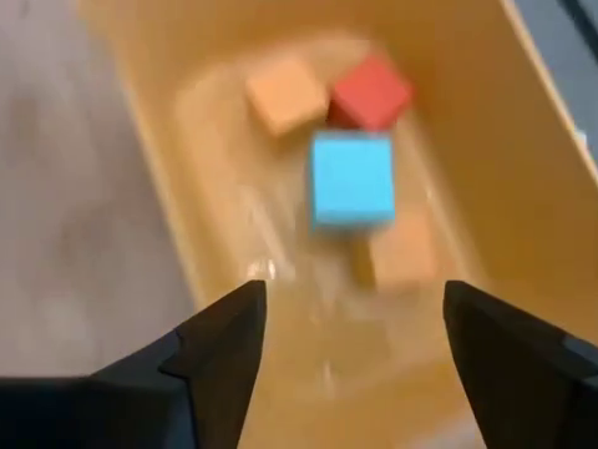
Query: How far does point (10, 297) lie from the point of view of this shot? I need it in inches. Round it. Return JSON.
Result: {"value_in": 7}
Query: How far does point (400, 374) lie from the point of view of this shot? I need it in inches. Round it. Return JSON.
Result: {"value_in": 7}
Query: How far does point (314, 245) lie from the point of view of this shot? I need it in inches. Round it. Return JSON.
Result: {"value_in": 8}
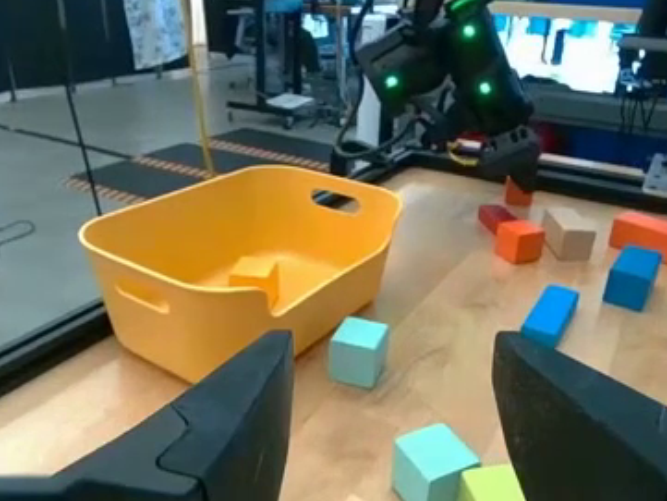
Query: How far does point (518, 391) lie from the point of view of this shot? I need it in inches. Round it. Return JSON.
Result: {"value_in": 4}
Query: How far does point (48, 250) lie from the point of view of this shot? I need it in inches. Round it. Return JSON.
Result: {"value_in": 104}
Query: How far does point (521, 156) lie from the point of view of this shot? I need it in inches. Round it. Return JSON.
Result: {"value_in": 22}
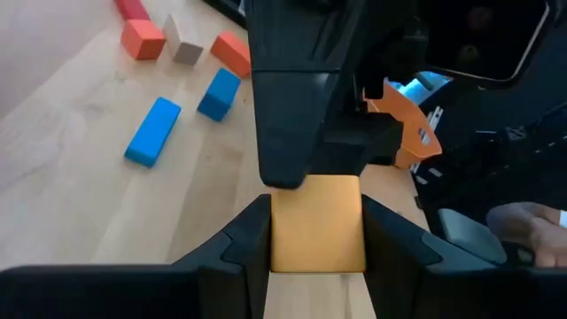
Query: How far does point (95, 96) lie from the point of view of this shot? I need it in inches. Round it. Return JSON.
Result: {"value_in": 10}
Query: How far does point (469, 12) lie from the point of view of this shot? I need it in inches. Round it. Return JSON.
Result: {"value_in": 5}
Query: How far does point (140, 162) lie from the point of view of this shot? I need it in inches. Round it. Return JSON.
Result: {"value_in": 10}
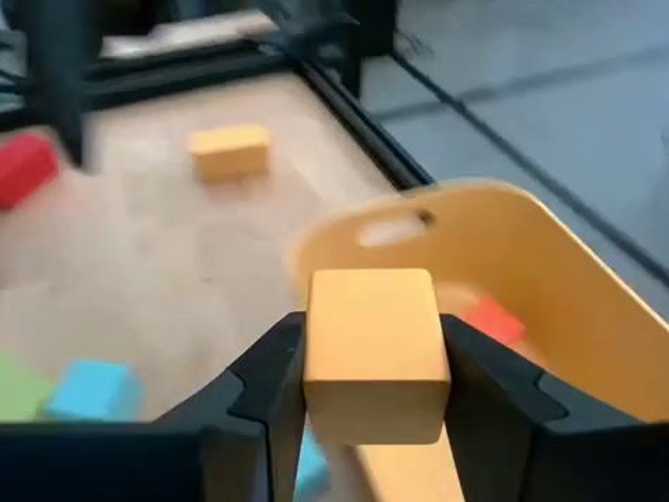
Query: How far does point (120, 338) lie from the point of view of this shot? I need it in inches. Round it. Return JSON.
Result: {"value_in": 11}
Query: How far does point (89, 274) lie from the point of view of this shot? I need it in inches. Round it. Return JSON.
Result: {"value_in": 12}
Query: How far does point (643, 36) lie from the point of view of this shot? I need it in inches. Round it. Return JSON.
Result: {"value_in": 105}
